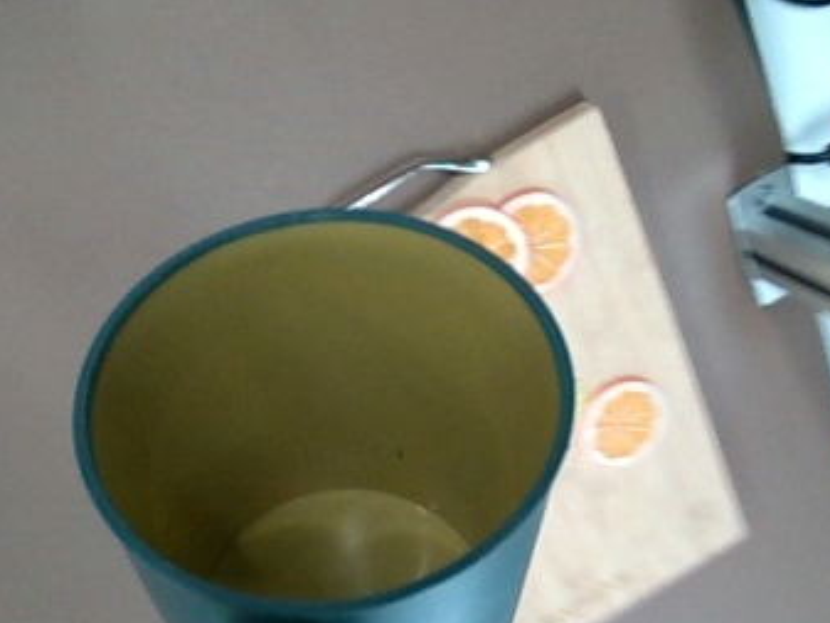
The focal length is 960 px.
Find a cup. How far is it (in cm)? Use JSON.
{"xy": [323, 409], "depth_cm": 20.5}
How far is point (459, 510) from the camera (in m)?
0.213
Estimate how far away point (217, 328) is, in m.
0.185
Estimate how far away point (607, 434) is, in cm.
58.7
